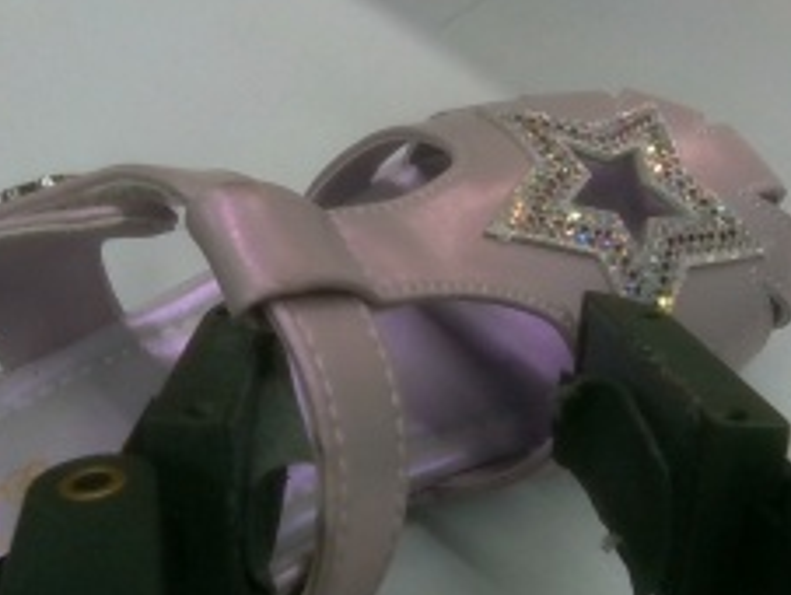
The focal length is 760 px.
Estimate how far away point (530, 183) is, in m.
0.105
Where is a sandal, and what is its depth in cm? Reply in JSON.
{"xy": [502, 208], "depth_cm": 10.1}
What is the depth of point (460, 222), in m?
0.099
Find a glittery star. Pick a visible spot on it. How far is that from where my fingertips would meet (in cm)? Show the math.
Where the fingertips would meet: at (419, 341), depth ≈ 11.2 cm
Glittery star: at (610, 201), depth ≈ 11.3 cm
Forward = object depth − fingertip depth = 11.3 − 11.2 = 0.1 cm
Right of the fingertips ≈ 2.8 cm
Down from the fingertips ≈ -2.1 cm
Distance = √(forward² + right² + down²) = √(0.1² + 2.8² + (-2.1)²) = 3.5 cm
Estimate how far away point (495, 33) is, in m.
0.198
